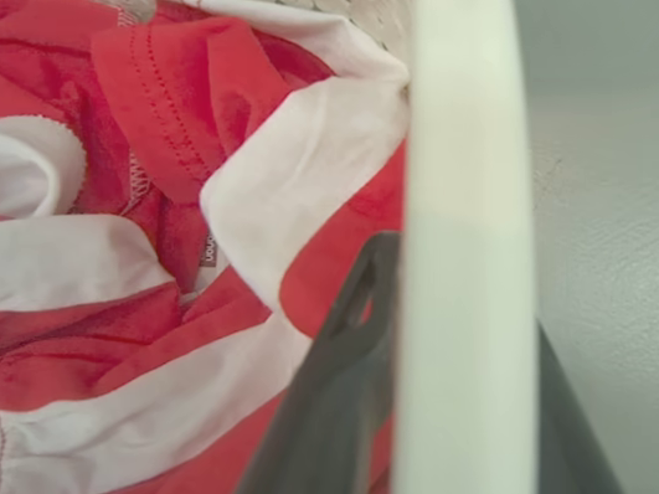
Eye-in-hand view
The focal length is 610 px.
Q1. Estimate the distance that separates point x=200, y=247 and point x=246, y=155. Report lengths in cm.
A1. Roughly 4.5 cm.

Q2. what is distance of point x=200, y=247 to the camera
Report lengths in cm.
A2. Roughly 17.9 cm.

Q3. I'd like to know how much farther point x=55, y=39 is than point x=300, y=96 from where the camera is. Report lengths in cm.
A3. Roughly 4.1 cm.

Q4. How far does the camera sit from point x=246, y=155, in cm?
A4. Roughly 14.4 cm.

